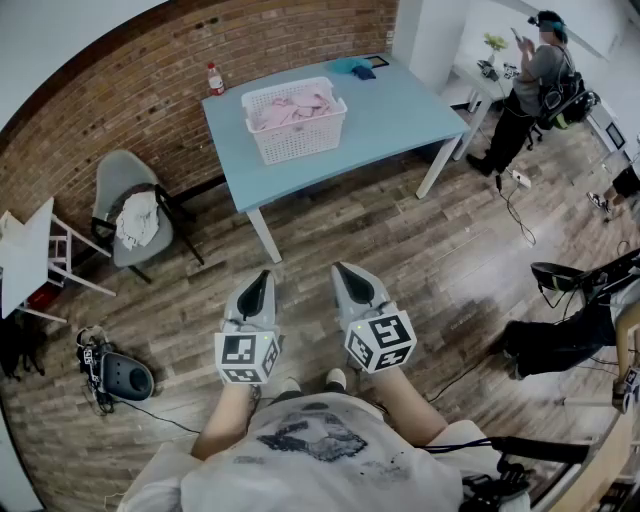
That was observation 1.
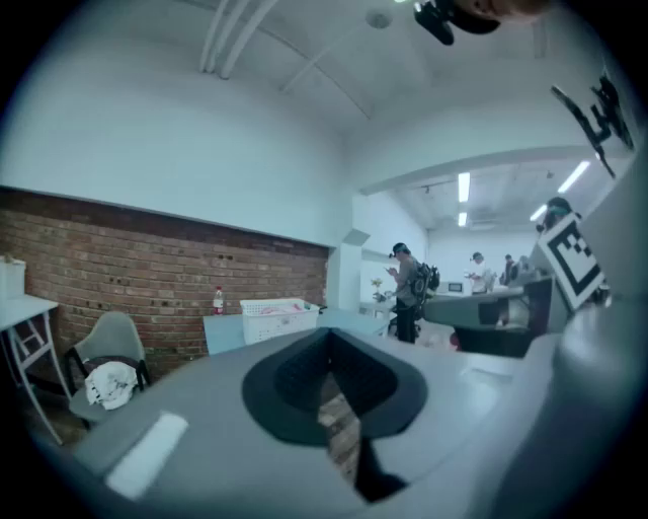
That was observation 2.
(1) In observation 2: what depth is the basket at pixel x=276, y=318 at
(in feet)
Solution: Maybe 2.0 feet.
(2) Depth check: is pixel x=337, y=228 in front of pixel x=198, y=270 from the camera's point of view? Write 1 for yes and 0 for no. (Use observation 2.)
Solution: 0
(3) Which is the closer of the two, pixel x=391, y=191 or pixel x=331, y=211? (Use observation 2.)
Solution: Closer: pixel x=331, y=211
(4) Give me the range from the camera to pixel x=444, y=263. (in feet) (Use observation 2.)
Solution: 15.3 feet.
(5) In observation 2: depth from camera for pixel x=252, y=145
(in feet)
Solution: 3.5 feet, roughly.
